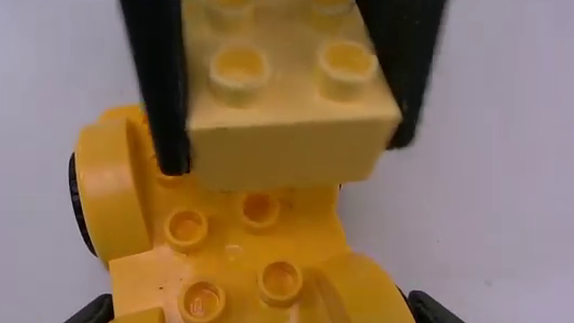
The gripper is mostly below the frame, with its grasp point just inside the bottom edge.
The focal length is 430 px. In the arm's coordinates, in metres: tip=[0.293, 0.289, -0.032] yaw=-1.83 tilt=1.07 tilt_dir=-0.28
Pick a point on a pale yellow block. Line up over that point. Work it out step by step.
Pale yellow block: at (282, 106)
Going straight down, the gripper lands at: (264, 319)
Offset right in the picture ≈ 0.001 m
Offset up in the picture ≈ 0.017 m
Picture right, in the arm's axes = (cos(yaw), sin(yaw)) = (cos(-1.83), sin(-1.83)) = (-0.256, -0.967)
Picture up, in the arm's axes = (-sin(yaw), cos(yaw)) = (0.967, -0.256)
Move = offset right * picture right + offset up * picture up = 0.001 * (-0.256, -0.967) + 0.017 * (0.967, -0.256) = (0.016, -0.005) m
Target = tip + move = (0.293, 0.289) + (0.016, -0.005) = (0.309, 0.284) m
Length of the move = sqrt(0.016^2 + (-0.005)^2) = 0.017 m
Already lined up (within 0.02 m)? 0.017 < 0.02, so yes
